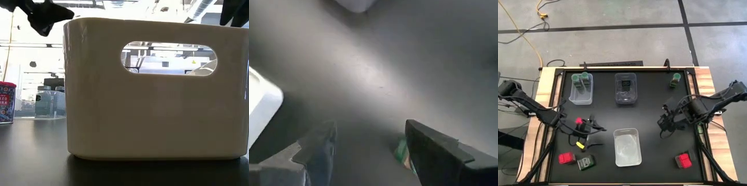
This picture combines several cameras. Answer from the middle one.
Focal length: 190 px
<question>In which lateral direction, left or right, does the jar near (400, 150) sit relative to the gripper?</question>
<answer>Right.</answer>
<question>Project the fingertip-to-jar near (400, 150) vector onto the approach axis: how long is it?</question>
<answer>About 5.9 in.</answer>
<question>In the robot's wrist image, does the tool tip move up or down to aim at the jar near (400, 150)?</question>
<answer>Down.</answer>
